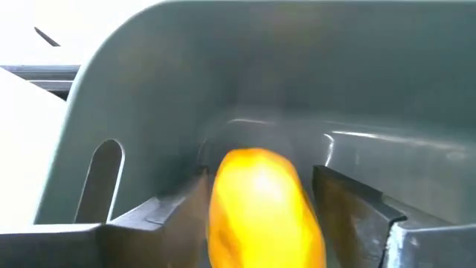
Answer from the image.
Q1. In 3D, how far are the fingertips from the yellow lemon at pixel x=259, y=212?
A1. 1.9 cm

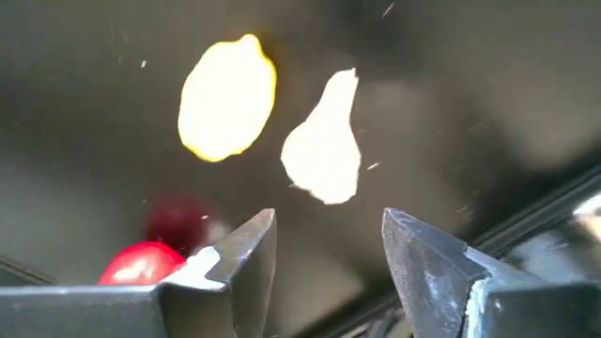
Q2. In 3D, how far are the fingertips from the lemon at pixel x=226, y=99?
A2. 8.5 cm

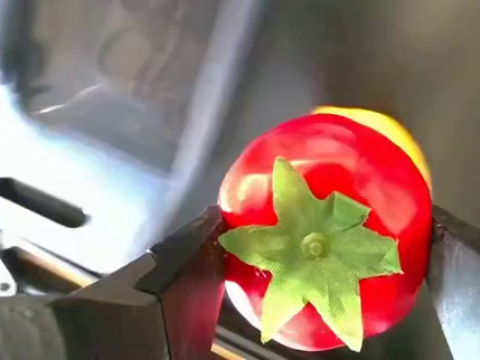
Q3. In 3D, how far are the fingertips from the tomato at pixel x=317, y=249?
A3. 2.5 cm

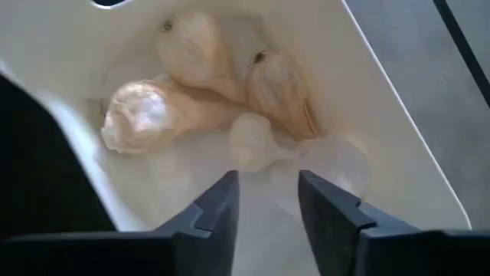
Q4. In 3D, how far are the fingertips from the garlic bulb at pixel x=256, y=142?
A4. 4.4 cm

